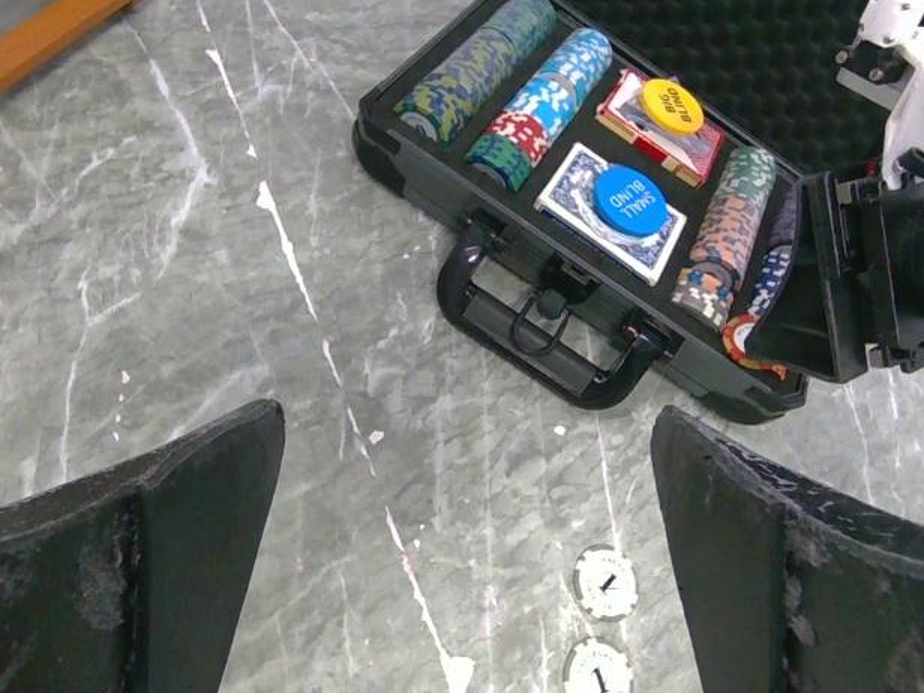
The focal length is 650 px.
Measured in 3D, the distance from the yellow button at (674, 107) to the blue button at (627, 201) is 11.1 centimetres.
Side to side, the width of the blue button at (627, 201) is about 5.0 centimetres.
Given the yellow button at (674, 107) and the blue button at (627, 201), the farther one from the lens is the yellow button.
